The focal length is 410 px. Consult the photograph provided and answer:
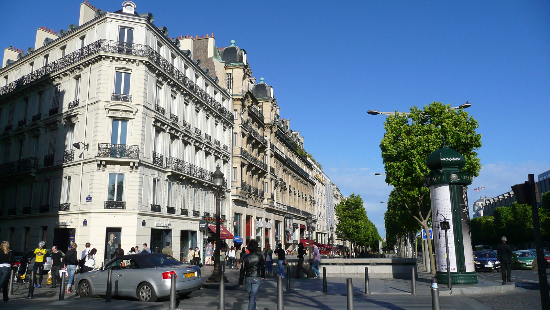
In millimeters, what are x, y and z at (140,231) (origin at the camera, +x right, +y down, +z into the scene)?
(-8463, 4819, 25531)

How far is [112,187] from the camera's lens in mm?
25391

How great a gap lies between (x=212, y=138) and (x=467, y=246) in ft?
86.0

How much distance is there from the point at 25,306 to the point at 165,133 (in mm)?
19109

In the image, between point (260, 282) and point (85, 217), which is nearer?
point (260, 282)

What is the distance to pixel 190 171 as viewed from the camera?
32.2 metres

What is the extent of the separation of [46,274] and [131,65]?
1407 centimetres

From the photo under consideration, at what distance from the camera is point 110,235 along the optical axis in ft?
81.8

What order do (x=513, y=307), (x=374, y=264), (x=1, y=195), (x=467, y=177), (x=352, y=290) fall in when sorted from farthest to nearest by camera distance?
(x=1, y=195), (x=374, y=264), (x=467, y=177), (x=513, y=307), (x=352, y=290)

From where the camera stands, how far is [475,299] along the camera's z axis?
12000 mm

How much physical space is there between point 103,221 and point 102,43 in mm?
11602

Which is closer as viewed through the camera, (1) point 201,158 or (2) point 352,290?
(2) point 352,290

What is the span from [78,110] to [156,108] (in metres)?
5.08

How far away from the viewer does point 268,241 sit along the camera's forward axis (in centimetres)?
4988

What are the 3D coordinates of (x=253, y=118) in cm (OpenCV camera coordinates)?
(-253, -421, 4725)

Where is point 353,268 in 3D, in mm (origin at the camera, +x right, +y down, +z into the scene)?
(4062, 5865, 21141)

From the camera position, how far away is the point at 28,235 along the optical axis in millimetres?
29344

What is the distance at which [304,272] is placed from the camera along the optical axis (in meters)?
21.6

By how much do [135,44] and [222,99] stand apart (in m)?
14.0

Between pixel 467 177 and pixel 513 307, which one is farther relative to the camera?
pixel 467 177

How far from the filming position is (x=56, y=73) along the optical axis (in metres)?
29.4

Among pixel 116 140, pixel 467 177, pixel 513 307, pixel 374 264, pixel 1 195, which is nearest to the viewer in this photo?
pixel 513 307

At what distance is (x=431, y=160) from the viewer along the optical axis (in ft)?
52.3
